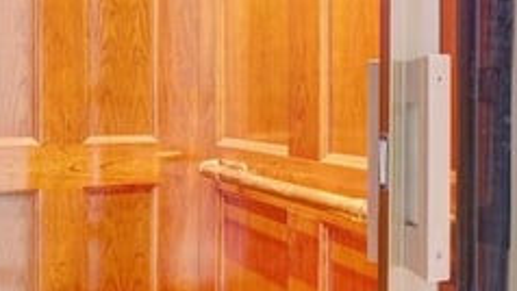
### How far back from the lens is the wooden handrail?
Approximately 1.82 m

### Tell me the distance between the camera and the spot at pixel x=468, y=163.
Approximately 0.92 m

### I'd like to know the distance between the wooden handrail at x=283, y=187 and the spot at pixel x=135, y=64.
Approximately 0.74 m

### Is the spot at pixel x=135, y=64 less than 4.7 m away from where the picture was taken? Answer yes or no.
Yes

